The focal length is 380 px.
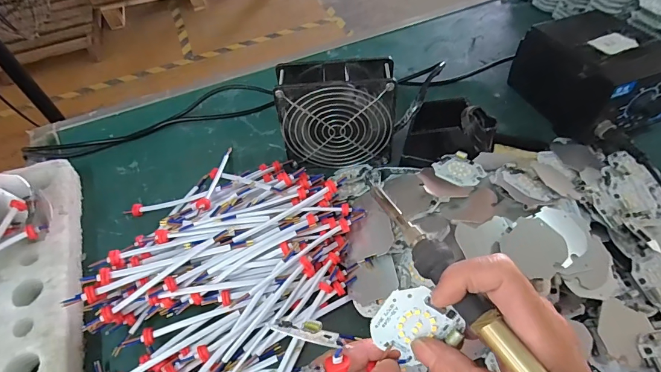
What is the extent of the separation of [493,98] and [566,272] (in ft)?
0.897

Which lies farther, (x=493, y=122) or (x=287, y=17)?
(x=287, y=17)

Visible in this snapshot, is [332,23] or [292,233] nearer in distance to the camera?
[292,233]

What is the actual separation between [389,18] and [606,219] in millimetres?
2185

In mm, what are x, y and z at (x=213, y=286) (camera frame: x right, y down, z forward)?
(-104, 89, 332)

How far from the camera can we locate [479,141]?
379mm

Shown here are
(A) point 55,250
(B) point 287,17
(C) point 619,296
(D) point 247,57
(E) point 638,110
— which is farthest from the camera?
(B) point 287,17

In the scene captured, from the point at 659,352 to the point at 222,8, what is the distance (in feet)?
7.622

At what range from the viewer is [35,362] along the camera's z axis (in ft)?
0.994

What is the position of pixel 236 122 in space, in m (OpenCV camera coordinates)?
(-0.127, -0.085, 0.505)

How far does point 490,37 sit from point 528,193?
359 millimetres

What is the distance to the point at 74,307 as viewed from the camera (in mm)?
336

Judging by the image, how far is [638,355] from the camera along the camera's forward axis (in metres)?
0.298

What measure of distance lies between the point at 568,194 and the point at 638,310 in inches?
4.30

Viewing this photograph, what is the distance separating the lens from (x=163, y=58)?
6.320 feet

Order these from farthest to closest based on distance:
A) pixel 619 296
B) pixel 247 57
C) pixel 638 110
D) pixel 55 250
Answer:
pixel 247 57 → pixel 638 110 → pixel 55 250 → pixel 619 296

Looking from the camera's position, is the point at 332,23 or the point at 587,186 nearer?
the point at 587,186

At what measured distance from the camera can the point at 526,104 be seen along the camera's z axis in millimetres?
482

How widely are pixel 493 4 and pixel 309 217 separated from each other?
1.791ft

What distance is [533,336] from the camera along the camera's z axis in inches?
7.20

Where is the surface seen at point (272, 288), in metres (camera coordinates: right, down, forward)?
(-0.051, 0.092, 0.334)

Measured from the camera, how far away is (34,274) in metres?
0.348

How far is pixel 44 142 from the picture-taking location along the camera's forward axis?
0.499 m
